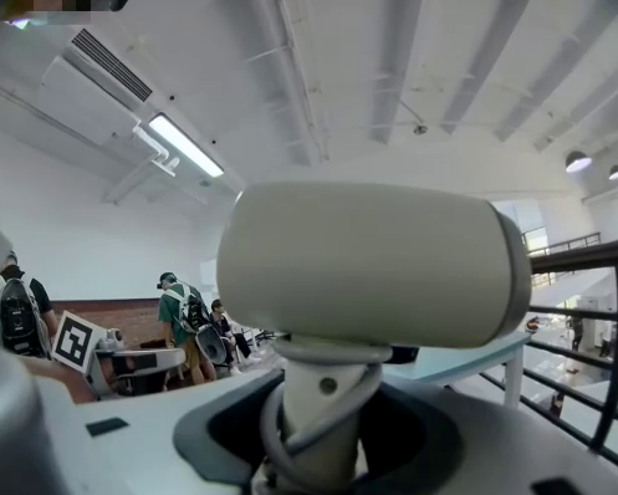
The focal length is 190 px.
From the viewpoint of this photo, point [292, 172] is 3530 mm away.
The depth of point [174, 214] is 3424 mm.
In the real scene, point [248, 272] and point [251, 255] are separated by 8 mm, point to point.
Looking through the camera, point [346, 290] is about 72 mm away.
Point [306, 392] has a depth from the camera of 67 mm.
